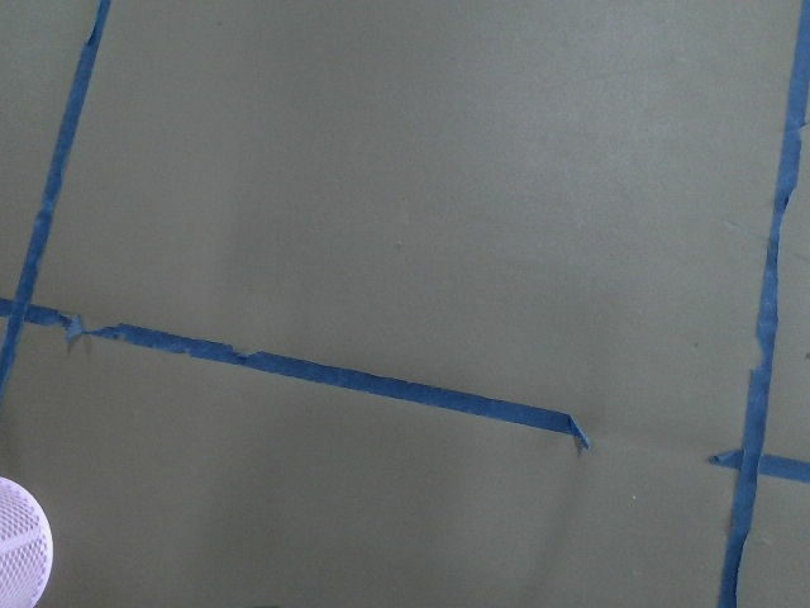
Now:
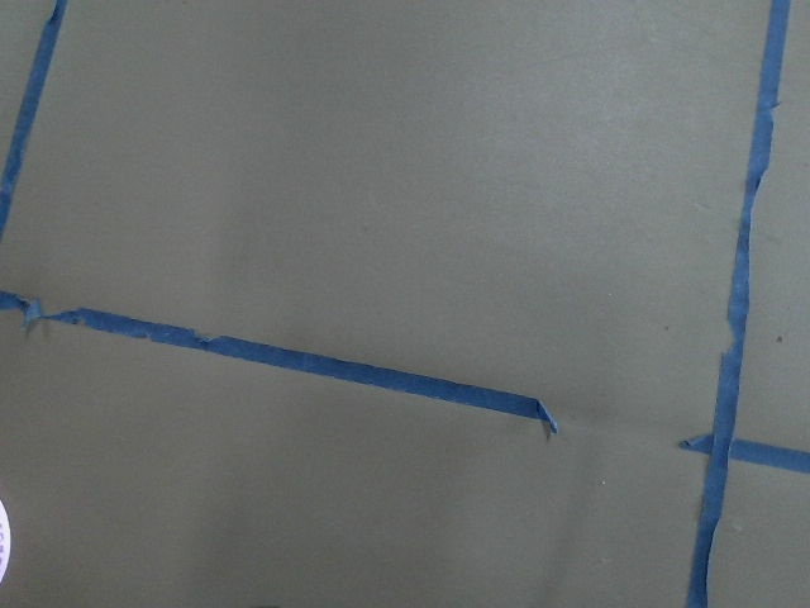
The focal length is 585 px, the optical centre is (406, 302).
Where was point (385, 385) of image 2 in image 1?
[419, 400]
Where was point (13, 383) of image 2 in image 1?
[55, 397]
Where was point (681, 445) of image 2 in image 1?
[711, 460]
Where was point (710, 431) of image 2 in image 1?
[740, 446]
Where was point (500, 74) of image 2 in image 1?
[530, 93]
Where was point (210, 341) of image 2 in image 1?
[248, 356]
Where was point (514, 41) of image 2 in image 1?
[544, 61]
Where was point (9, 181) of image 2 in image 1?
[50, 200]
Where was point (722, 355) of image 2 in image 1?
[751, 371]
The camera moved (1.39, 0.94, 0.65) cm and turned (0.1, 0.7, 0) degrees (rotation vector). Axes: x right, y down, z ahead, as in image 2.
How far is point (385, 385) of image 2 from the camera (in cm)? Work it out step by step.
Same point in image 1: (419, 400)
Lens distortion: small
Corrected for the turn = (419, 400) rotated by (-0.1, -0.7, 0) degrees = (412, 401)
Disparity in x = 412 - 385 = 27 px
Pixels from centre = 412 - 406 = 6 px
Depth = (focal length × move right - pixels from centre × move ahead) / disparity = (585 × 1.39 - 6 × 0.65) / 27 = (813.15 - 3.9) / 27 = 809.25 / 27 = 30.0 cm
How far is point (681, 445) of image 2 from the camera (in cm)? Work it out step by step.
Same point in image 1: (711, 460)
Lens distortion: small
Corrected for the turn = (711, 460) rotated by (-0.1, -0.7, 0) degrees = (702, 460)
Disparity in x = 702 - 681 = 21 px
Pixels from centre = 702 - 406 = 296 px
Depth = (focal length × move right - pixels from centre × move ahead) / disparity = (585 × 1.39 - 296 × 0.65) / 21 = (813.15 - 192.4) / 21 = 620.75 / 21 = 29.6 cm
